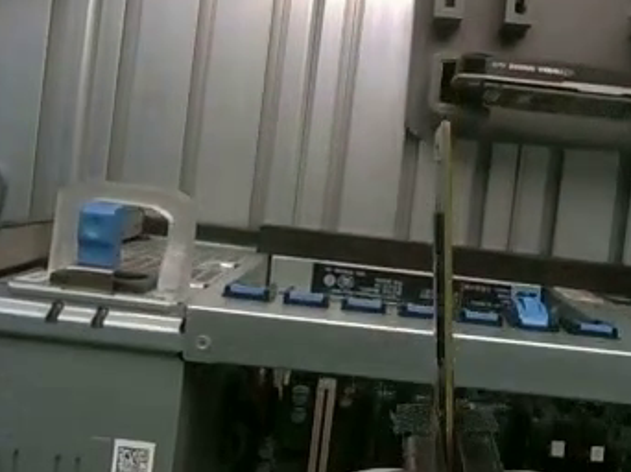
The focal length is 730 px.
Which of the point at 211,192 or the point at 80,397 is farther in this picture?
the point at 211,192

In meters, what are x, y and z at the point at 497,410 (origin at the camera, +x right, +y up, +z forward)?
(0.096, -0.092, 0.382)

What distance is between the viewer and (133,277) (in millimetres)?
256

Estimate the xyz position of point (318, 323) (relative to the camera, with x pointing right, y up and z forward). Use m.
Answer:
(0.001, -0.027, 0.232)

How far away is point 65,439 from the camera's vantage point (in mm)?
246

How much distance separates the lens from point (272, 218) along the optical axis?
0.40 m

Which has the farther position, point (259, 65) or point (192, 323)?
point (259, 65)

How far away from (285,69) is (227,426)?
18.5 centimetres

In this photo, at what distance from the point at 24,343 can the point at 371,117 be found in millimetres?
214

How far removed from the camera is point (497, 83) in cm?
30.7

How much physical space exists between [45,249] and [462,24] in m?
0.23

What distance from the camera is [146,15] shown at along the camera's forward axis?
0.40 metres

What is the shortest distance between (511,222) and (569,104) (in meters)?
0.09

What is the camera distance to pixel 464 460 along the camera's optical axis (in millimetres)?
121

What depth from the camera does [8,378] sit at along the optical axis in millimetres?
245

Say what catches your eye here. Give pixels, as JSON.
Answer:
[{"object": "ram", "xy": [443, 294]}]

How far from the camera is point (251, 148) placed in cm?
39.6

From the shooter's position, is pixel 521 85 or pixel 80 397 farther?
pixel 521 85
